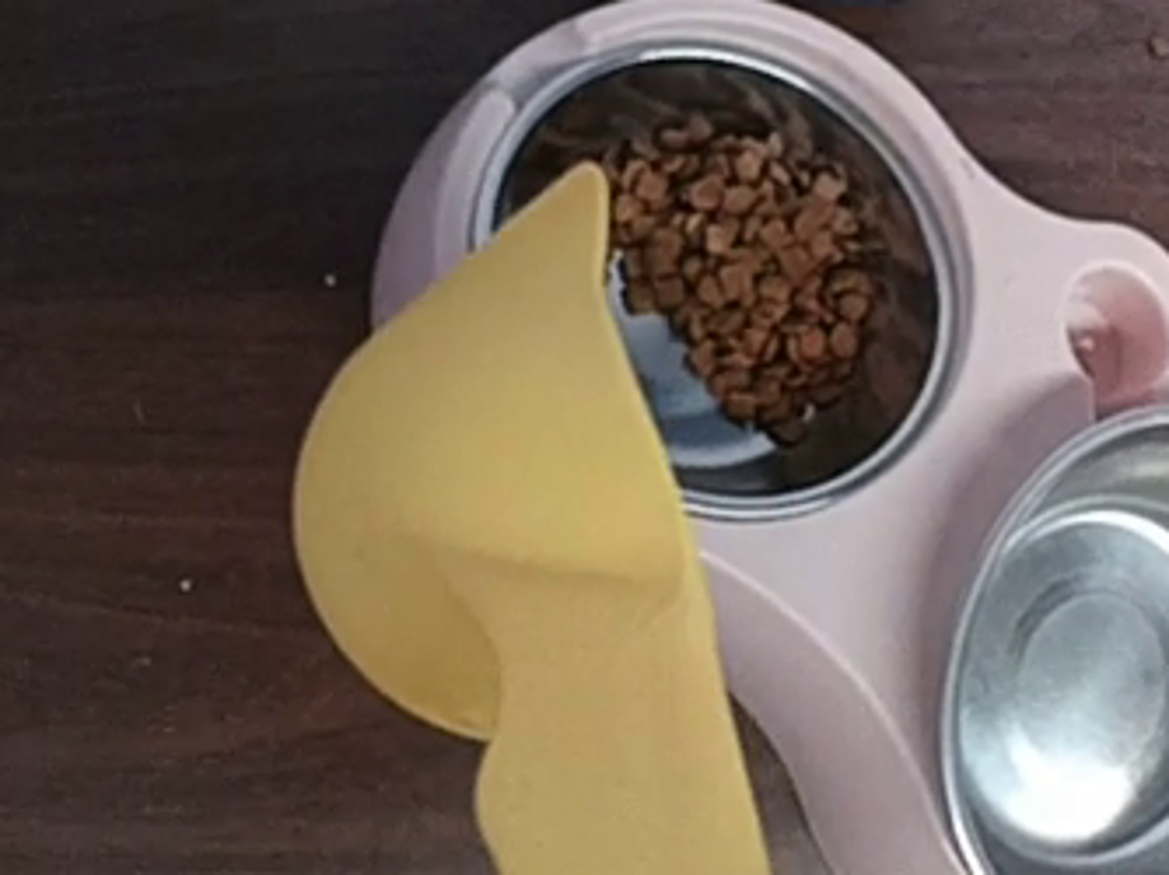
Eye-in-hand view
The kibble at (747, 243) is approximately 0.081 m in width.
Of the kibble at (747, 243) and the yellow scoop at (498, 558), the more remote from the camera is the kibble.
